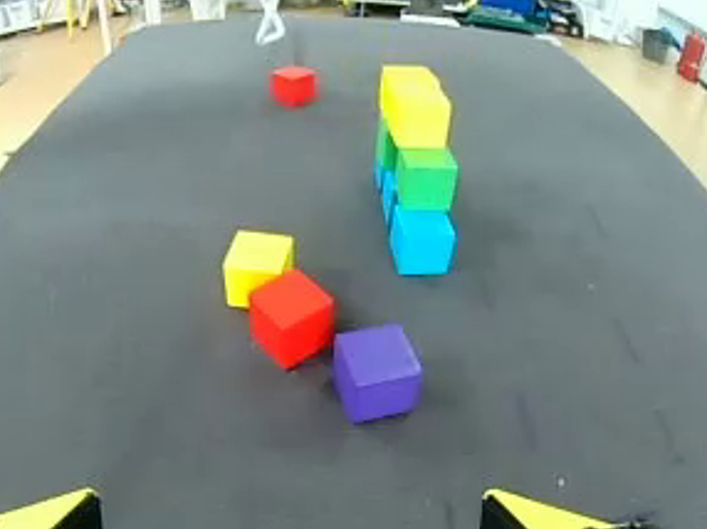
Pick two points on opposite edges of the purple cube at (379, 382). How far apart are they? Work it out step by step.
Actual size: about 4.2 cm
Endpoints: (369, 327), (386, 419)
Size in pixels = sqrt((386 - 369)^2 + (419 - 327)^2) = 94 px
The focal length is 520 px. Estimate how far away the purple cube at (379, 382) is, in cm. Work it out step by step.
Depth = focal length * actual size / size in pixels = 520 * 4.2 / 94 = 23.2 cm
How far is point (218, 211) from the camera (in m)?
0.346
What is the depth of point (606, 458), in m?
0.215
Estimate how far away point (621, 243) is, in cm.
33.1
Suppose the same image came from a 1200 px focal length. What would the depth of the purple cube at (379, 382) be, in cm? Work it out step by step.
Depth = focal length * actual size / size in pixels = 1200 * 4.2 / 94 = 53.6 cm
